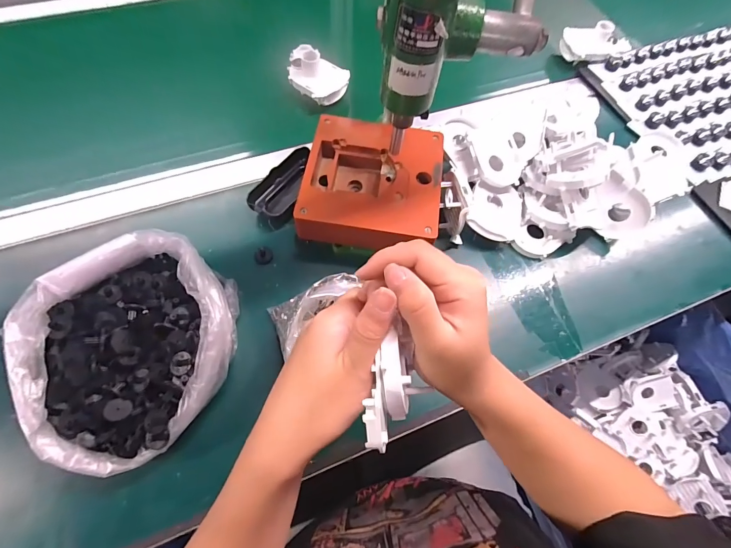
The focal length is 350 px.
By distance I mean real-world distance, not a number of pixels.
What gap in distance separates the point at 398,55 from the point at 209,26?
1693 millimetres

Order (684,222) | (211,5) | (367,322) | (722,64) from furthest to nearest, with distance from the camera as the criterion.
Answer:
(211,5) > (722,64) > (684,222) > (367,322)

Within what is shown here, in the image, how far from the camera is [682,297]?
0.433 meters

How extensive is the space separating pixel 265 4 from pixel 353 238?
67.82 inches

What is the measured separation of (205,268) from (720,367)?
805 mm

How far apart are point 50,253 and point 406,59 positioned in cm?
44.2

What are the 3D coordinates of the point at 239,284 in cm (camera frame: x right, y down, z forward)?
(-14.3, 1.2, 40.1)

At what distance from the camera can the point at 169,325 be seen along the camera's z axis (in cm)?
33.1

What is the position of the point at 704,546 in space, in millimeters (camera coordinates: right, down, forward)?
(212, 170, 222)

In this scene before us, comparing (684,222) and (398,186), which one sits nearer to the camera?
(398,186)

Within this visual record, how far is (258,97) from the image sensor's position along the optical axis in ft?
5.923

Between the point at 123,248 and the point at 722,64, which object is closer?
the point at 123,248

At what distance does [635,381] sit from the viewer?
2.126 feet

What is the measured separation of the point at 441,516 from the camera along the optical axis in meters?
0.307

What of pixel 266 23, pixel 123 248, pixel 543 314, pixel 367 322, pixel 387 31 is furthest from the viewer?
pixel 266 23

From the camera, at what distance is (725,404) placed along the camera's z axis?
2.014 feet

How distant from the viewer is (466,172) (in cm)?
45.8

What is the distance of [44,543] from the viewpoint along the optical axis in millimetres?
303

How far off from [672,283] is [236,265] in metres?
0.530

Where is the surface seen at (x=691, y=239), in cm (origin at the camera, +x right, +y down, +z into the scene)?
(42.2, -4.4, 45.9)

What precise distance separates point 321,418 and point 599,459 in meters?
0.224

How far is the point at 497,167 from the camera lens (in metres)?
0.447

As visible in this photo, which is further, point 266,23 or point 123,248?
point 266,23
